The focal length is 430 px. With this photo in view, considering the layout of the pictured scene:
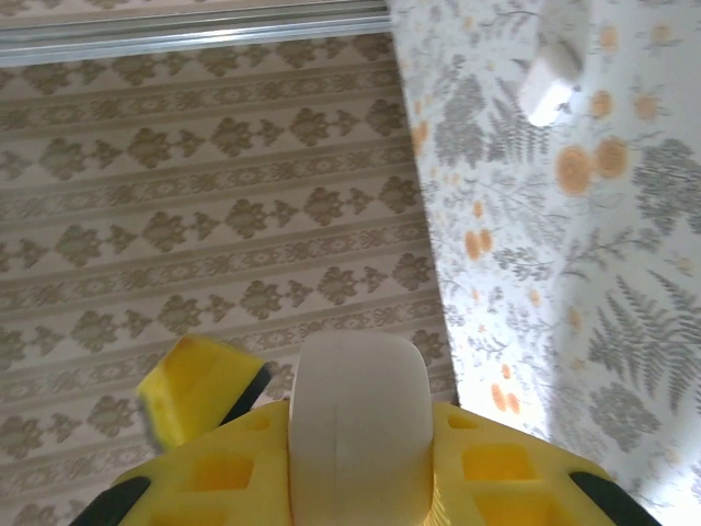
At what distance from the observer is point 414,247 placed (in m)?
0.783

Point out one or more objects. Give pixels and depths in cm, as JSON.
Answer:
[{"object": "case", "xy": [356, 427], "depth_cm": 8.0}]

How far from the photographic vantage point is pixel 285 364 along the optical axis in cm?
74.3

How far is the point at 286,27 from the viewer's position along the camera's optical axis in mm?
726

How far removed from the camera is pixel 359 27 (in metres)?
0.762

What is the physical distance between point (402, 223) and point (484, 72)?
1.172ft

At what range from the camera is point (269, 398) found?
73.8 cm

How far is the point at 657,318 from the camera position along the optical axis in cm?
29.4

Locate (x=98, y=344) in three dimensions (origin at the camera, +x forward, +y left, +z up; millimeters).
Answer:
(693, 418, -134)

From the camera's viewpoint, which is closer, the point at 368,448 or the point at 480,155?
the point at 368,448

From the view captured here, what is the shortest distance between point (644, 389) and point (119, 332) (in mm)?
714

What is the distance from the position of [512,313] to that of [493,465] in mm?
445

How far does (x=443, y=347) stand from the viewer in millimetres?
787

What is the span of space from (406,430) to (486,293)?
1.589 feet

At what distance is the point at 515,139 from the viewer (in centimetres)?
41.9

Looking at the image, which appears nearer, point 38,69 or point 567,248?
point 567,248

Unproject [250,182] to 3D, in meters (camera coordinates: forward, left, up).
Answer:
(0.738, 0.178, 0.138)

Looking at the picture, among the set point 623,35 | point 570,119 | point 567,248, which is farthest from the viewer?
point 567,248
